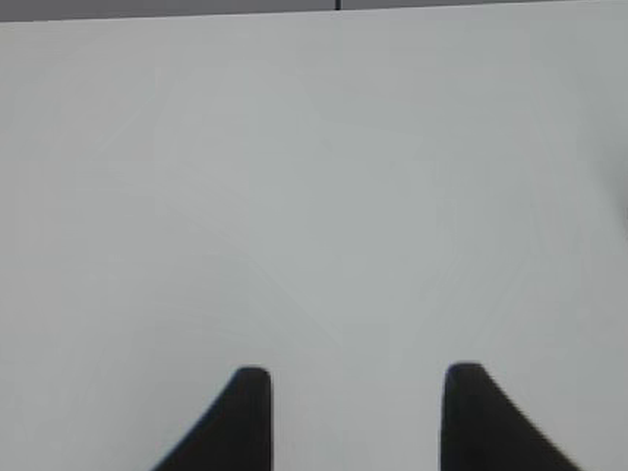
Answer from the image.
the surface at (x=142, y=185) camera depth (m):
0.463
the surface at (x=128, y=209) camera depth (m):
0.448
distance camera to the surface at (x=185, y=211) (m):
0.446
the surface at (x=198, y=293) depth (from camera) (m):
0.402
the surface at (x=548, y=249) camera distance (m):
0.420
